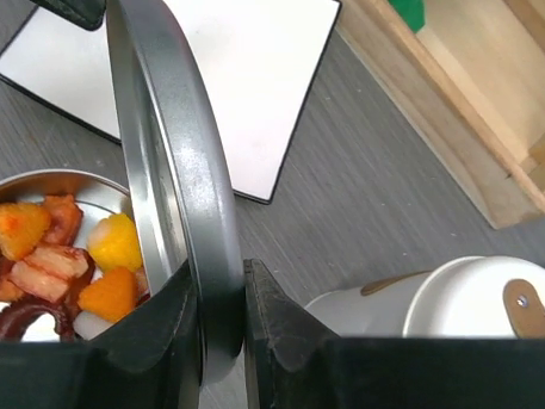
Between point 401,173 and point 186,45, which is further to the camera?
point 401,173

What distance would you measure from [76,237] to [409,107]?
12.19 inches

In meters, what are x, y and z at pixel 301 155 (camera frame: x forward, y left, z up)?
(0.394, -0.023, 0.041)

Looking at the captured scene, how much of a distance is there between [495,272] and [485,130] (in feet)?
0.716

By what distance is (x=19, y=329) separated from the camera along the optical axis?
260 millimetres

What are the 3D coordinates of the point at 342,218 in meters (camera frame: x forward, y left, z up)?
(0.392, -0.057, -0.012)

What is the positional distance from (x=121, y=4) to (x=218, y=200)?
0.065 m

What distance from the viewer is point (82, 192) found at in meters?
0.295

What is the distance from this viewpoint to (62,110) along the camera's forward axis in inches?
12.12

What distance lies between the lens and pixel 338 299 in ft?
1.069

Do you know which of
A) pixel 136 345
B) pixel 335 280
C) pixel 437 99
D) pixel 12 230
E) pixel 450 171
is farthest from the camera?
pixel 450 171

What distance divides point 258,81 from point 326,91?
70mm

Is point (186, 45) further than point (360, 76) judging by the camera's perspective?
No

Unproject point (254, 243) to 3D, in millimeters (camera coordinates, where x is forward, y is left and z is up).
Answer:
(356, 14, -30)

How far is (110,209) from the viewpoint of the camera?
1.011 feet

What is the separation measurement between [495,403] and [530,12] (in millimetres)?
612

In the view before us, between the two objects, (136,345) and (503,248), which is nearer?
(136,345)

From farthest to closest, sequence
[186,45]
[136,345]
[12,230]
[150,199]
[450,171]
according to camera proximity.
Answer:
[450,171] > [12,230] > [150,199] > [186,45] > [136,345]

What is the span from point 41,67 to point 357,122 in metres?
0.263

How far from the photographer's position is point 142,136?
0.210 m

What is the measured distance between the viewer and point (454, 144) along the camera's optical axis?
0.430 meters

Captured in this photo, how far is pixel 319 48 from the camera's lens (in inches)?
16.20

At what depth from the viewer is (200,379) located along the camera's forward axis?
0.122 meters
